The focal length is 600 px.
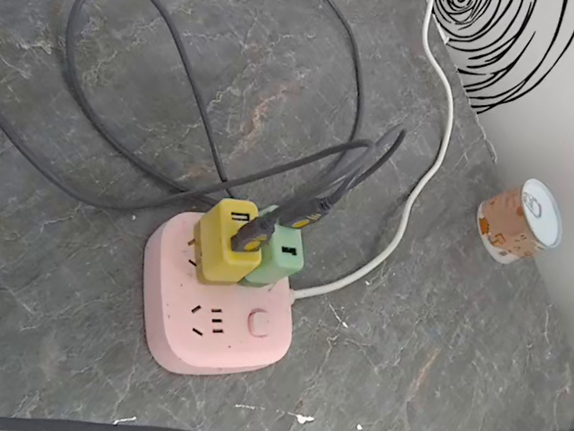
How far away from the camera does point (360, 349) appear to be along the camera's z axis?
497 millimetres

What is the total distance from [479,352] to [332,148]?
248 millimetres

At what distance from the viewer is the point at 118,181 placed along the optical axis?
41.9 cm

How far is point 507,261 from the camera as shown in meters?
0.665

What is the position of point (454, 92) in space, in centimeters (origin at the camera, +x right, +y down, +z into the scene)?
(21.0, -14.1, 71.9)

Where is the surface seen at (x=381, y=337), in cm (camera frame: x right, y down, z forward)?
(8.6, 10.1, 51.5)

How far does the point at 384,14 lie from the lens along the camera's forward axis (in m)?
0.679

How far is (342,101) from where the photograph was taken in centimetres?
58.6

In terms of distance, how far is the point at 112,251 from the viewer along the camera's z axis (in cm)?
40.1

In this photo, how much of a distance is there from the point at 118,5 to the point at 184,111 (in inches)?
3.35

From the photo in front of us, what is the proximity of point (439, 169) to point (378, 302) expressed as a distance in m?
0.192

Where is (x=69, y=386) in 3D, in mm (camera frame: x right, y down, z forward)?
(-122, 93, 360)

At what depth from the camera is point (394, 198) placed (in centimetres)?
58.5

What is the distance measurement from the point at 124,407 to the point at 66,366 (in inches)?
1.61

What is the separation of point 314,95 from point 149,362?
11.13 inches

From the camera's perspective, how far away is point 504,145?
30.43 inches

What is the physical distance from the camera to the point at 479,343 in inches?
23.43
